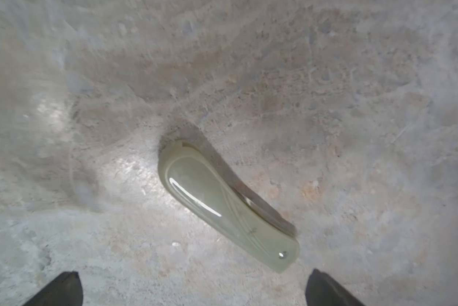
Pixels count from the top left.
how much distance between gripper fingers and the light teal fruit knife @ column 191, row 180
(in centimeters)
3.6 cm.
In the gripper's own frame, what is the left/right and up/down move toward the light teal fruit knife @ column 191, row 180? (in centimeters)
Left by 0.2 cm; up by 2.5 cm.
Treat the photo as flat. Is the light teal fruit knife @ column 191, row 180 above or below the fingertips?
Above.
